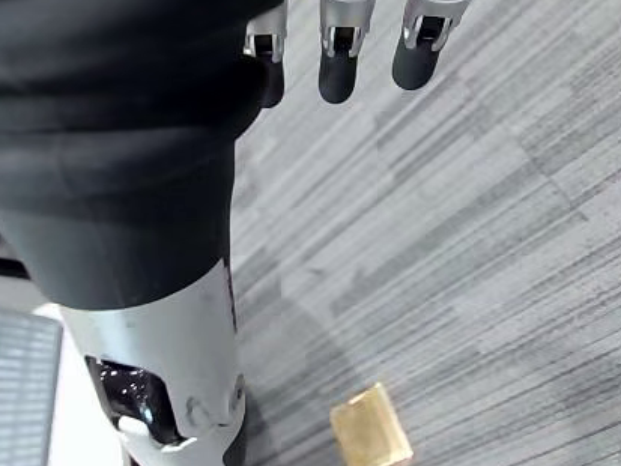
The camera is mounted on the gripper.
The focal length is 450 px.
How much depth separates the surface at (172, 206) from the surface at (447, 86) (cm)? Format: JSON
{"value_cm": 74.7}
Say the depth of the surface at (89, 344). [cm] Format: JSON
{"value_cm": 7.7}
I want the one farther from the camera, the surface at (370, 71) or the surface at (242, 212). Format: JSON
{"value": "surface at (242, 212)"}
